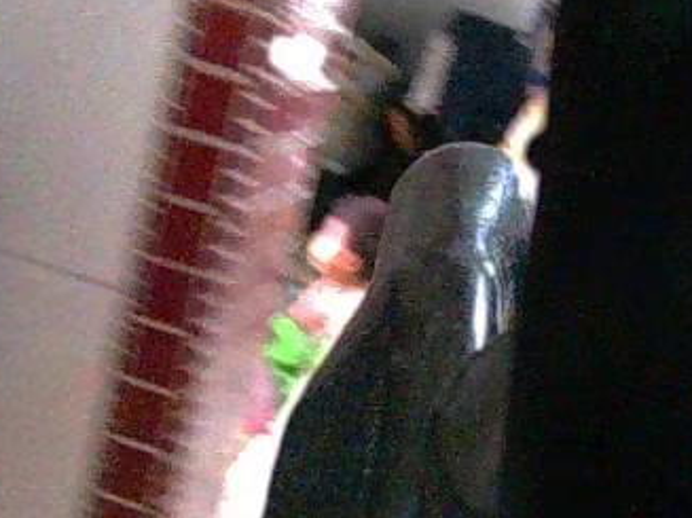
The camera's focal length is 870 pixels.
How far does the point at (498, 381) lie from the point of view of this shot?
The depth is 6.3 centimetres.
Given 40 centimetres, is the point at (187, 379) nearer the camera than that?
no
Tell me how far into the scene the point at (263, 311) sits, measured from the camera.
Around 77.0 centimetres.
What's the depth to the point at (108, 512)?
74.8 centimetres from the camera.
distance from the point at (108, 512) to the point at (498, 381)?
It's about 73.8 centimetres.
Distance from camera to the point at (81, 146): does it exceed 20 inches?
yes
